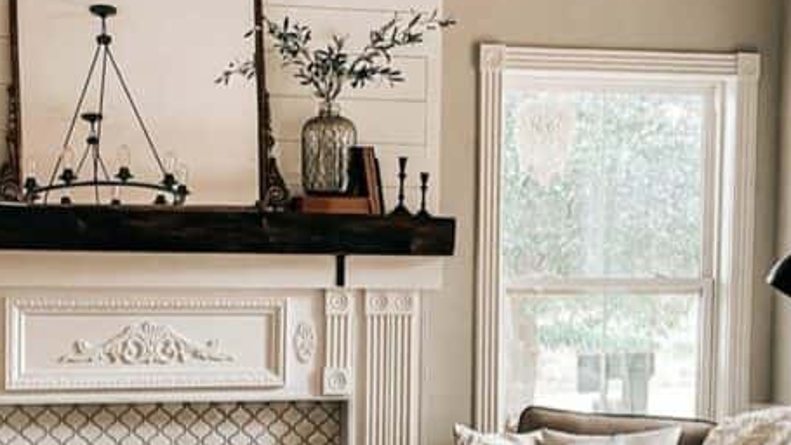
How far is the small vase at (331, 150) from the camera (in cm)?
463.3
